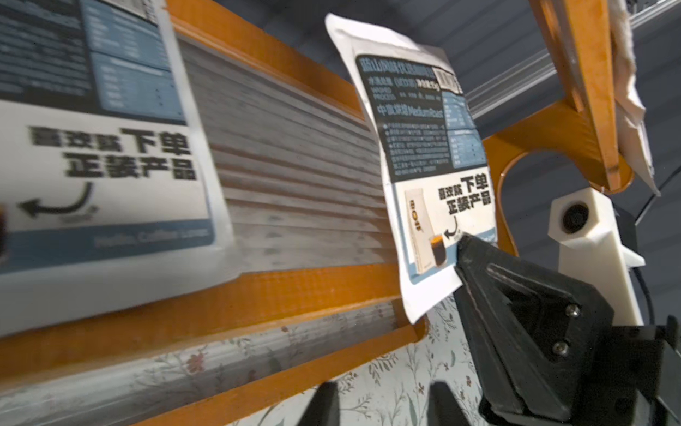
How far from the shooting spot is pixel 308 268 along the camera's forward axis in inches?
6.70

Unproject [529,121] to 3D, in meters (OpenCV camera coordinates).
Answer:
(0.214, -0.096, 0.387)

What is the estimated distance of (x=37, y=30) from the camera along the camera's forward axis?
0.11 metres

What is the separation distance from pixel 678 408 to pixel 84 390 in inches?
11.60

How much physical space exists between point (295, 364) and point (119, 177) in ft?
0.89

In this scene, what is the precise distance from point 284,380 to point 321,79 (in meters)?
0.22

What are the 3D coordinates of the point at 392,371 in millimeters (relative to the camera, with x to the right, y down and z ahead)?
(65, 176, 444)

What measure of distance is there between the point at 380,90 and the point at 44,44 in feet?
0.35

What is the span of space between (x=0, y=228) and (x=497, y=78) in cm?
71.9

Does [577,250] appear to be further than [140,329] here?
Yes

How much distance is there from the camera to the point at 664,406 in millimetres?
133

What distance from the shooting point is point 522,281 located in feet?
0.57

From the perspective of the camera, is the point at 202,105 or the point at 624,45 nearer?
the point at 624,45

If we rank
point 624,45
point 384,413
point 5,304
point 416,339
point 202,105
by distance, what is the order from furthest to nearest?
point 416,339
point 384,413
point 202,105
point 624,45
point 5,304

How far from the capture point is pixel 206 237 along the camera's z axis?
0.13m

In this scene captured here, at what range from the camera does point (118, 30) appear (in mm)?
127

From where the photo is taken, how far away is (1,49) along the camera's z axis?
0.10 m

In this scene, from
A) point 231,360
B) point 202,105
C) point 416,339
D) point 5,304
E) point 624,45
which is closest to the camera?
point 5,304

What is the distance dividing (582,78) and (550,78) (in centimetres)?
62.9

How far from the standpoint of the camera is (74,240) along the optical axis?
99 millimetres

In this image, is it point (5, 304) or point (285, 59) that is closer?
point (5, 304)

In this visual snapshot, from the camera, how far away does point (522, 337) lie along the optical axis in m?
0.16

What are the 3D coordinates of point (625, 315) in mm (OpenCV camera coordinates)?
(150, 50, 180)
